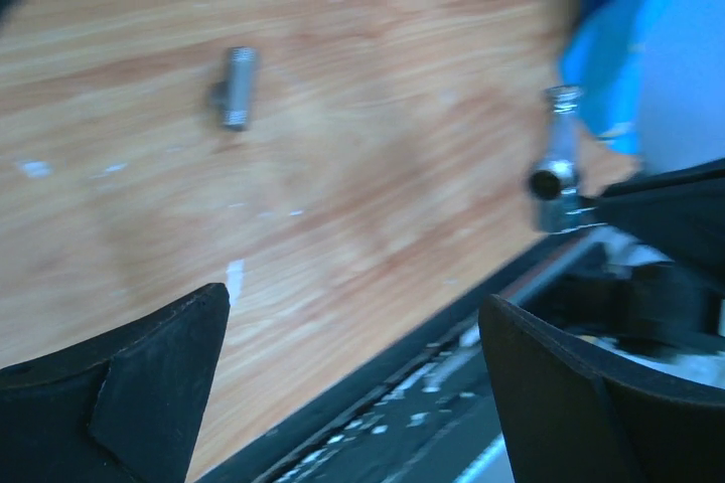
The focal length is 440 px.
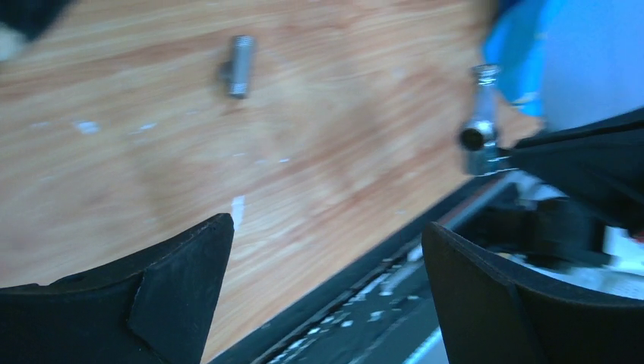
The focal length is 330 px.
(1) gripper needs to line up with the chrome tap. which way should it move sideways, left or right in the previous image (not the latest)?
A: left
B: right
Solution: B: right
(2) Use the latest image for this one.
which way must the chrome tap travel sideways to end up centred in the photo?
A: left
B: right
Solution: A: left
